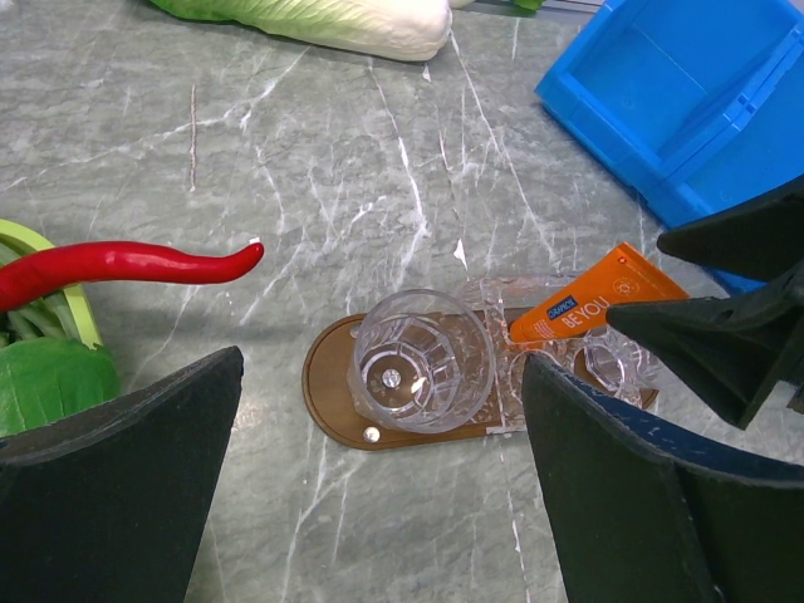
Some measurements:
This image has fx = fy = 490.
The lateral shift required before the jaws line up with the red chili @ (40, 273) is 18.8 cm to the left.
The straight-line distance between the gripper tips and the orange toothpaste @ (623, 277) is 18.5 cm.
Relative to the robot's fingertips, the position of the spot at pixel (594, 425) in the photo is lower.
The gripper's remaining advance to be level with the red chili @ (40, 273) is 9.5 cm.
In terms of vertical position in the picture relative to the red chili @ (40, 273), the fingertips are further down.
